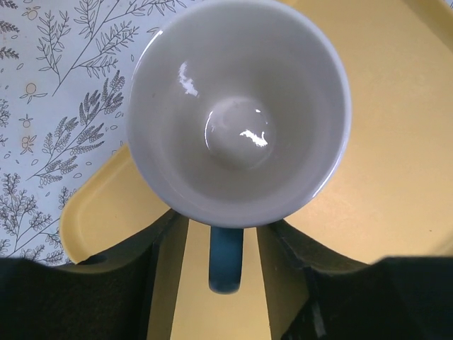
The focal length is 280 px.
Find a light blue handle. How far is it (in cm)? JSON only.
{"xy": [225, 251], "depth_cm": 11.0}
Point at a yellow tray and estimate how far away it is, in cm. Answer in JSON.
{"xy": [386, 205], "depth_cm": 19.3}
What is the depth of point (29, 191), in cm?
21.5
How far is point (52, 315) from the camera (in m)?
0.038
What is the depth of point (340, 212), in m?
0.196
